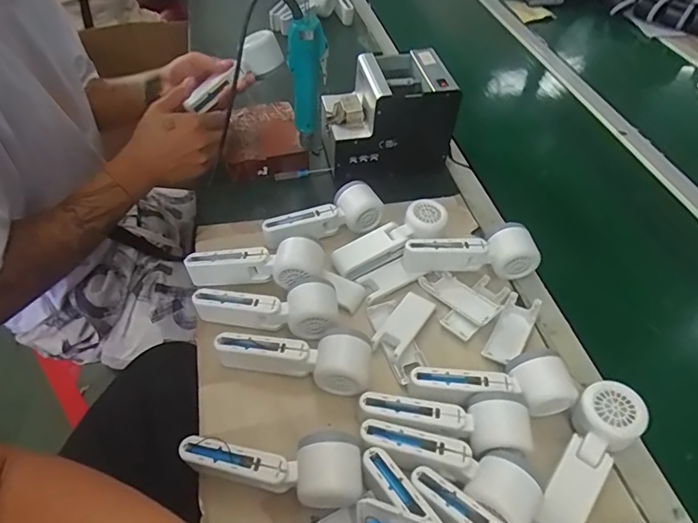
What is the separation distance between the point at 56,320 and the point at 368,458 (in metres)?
0.548

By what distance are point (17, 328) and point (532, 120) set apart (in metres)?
1.745

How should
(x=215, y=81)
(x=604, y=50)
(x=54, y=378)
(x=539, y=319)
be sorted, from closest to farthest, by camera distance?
(x=539, y=319) < (x=215, y=81) < (x=54, y=378) < (x=604, y=50)

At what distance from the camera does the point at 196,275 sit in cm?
58.3

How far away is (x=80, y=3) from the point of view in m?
1.202

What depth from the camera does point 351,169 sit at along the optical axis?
2.428ft

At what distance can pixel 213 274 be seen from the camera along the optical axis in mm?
581

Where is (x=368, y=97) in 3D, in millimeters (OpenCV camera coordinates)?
(29, -246, 713)

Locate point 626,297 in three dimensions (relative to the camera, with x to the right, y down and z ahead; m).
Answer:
(0.593, 0.077, 1.041)

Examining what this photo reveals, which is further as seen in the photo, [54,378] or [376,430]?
[54,378]

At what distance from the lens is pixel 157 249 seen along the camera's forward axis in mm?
840

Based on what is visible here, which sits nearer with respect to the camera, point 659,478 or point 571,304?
point 659,478

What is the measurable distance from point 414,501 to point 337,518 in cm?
7.4

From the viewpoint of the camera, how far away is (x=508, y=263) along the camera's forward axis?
60.9 cm

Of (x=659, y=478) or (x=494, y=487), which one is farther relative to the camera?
(x=659, y=478)

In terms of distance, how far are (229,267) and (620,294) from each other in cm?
86.9

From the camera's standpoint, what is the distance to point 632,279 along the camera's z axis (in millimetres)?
1035

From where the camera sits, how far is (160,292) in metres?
0.783

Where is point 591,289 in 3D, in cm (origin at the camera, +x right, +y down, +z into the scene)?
(53.5, 6.2, 107.6)

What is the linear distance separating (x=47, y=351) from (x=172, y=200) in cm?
34.1

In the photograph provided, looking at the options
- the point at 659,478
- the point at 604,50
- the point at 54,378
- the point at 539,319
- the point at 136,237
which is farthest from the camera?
the point at 604,50

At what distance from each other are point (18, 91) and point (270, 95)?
1.193ft

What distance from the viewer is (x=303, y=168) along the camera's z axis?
757mm
